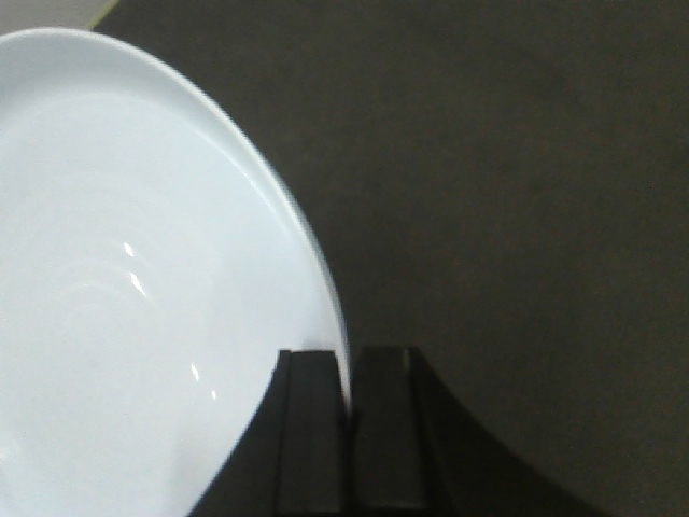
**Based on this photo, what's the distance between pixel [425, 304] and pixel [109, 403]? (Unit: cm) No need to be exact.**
29 cm

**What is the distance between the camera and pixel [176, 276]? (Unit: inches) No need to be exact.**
6 in

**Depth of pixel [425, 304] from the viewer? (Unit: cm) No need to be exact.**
42 cm

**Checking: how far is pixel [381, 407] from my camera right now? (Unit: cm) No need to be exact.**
9 cm

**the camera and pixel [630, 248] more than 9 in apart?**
Yes

